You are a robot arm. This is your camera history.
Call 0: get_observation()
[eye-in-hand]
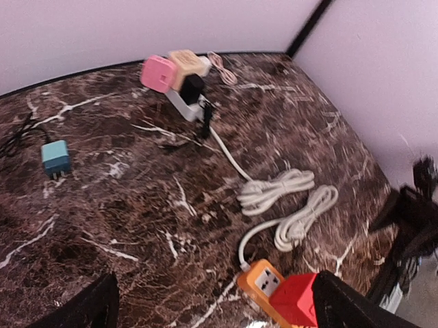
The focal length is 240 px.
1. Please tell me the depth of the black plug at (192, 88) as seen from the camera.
about 39.4 cm
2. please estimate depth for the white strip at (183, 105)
about 43.1 cm
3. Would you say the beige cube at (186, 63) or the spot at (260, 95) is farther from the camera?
the spot at (260, 95)
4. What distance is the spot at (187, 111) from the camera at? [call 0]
about 43.2 cm
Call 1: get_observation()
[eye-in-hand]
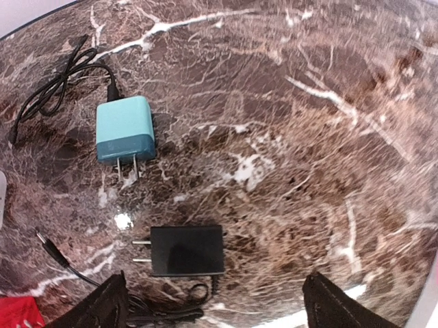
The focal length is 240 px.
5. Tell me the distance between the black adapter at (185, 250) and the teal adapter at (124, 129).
about 9.2 cm
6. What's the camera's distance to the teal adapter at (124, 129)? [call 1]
about 15.6 cm
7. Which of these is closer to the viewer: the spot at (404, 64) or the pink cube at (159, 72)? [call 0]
the pink cube at (159, 72)
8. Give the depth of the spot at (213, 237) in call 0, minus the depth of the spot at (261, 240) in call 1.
17.3 cm
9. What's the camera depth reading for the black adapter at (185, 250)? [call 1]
about 14.5 cm
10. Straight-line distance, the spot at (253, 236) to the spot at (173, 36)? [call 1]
about 19.2 cm
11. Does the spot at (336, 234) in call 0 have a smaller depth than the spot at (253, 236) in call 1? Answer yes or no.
no
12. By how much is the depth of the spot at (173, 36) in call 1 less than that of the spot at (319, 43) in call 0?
54.2 cm
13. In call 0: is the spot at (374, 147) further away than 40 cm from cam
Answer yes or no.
yes
